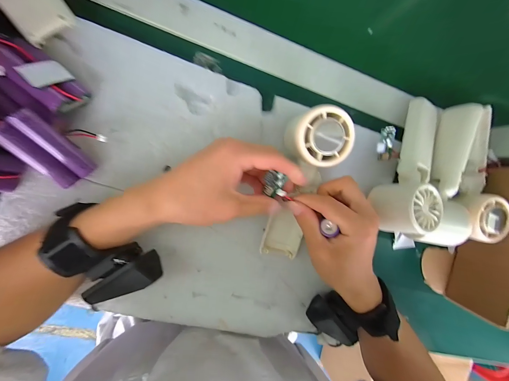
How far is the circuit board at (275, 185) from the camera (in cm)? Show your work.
Edge pixels: (273, 170), (273, 198)
Physical size: about 2.7 cm
Size in the image = 198 - 170 = 28 px
Focal length: about 220 px
Distance = focal length * physical size / size in the image = 220 * 2.7 / 28 = 21.2 cm
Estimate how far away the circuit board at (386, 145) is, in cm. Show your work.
Edge pixels: (387, 126), (385, 160)
Physical size: about 4.0 cm
Size in the image = sqrt((387 - 385)^2 + (160 - 126)^2) = 34 px
Distance = focal length * physical size / size in the image = 220 * 4.0 / 34 = 25.9 cm
